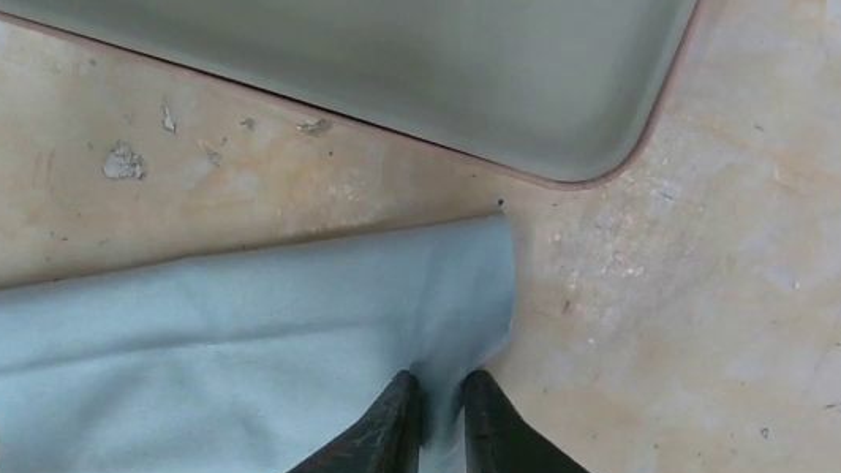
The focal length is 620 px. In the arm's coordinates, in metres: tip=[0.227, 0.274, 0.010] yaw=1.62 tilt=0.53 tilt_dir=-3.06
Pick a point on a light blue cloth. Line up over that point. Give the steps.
Light blue cloth: pixel (192, 377)
Where the gripper would land: (444, 377)
Offset right in the image: about -0.061 m
Offset up in the image: about -0.001 m
Image right, in the arm's axes = (cos(yaw), sin(yaw)) = (cos(1.62), sin(1.62)) = (-0.049, 0.999)
Image up, in the arm's axes = (-sin(yaw), cos(yaw)) = (-0.999, -0.049)
Move = offset right * image right + offset up * image up = -0.061 * (-0.049, 0.999) + (-0.001) * (-0.999, -0.049) = (0.004, -0.061) m
Goal = tip + move = (0.227, 0.274) + (0.004, -0.061) = (0.231, 0.213) m
Distance to move = sqrt(0.004^2 + (-0.061)^2) = 0.061 m
Lined up before the move (within 0.02 m)? 0.061 >= 0.02, so no
